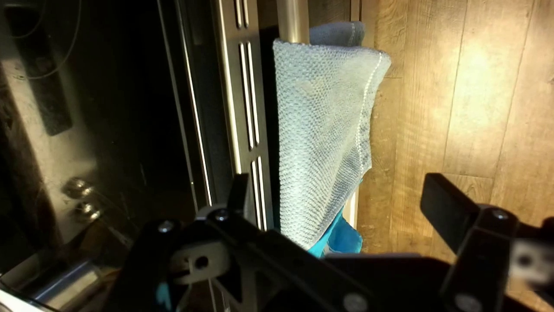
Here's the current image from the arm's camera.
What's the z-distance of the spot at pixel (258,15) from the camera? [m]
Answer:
0.320 meters.
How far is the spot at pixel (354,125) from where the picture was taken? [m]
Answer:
0.484 meters.
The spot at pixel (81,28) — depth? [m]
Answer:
0.273 meters.
